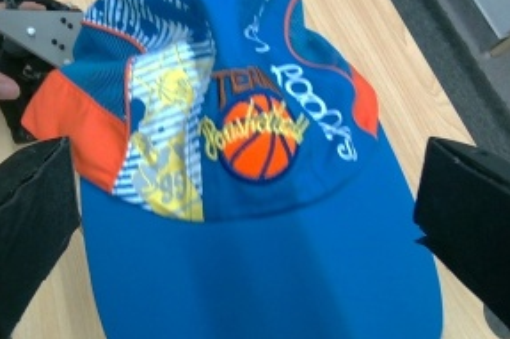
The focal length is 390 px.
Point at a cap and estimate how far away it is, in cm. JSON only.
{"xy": [251, 231], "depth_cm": 14.6}
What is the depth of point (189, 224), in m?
0.15
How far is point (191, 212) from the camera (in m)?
0.15
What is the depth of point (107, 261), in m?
0.15
